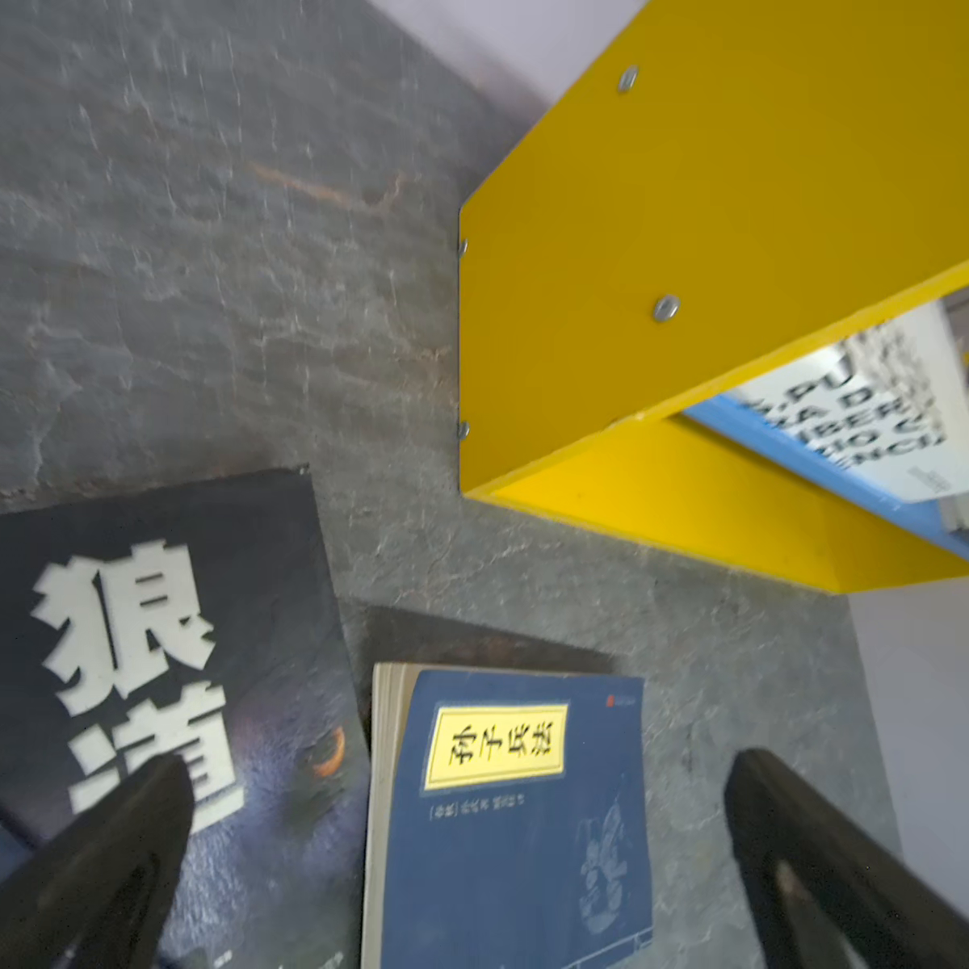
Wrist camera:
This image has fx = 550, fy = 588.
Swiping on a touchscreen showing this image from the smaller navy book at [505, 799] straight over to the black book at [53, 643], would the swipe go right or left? left
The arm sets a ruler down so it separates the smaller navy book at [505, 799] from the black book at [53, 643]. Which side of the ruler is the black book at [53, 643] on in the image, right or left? left
